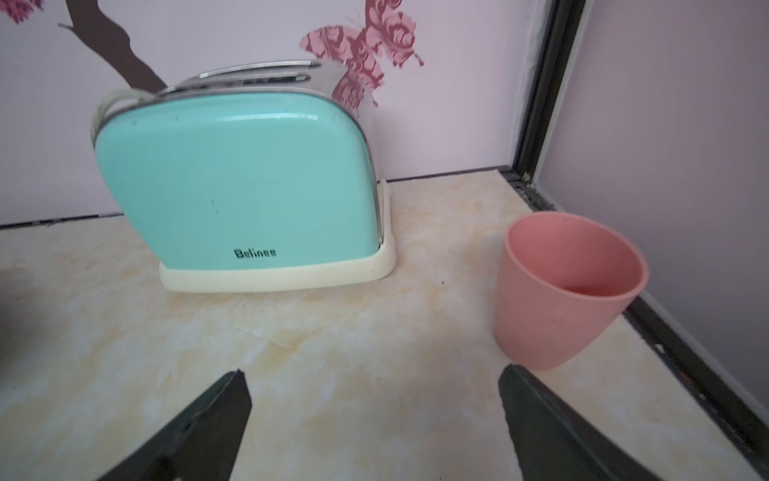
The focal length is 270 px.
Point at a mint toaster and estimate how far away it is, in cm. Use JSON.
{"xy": [236, 166], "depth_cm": 22.9}
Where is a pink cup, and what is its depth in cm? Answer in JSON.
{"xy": [572, 269], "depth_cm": 21.0}
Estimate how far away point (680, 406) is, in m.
0.20
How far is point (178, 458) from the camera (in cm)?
6.5
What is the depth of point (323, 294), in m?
0.31
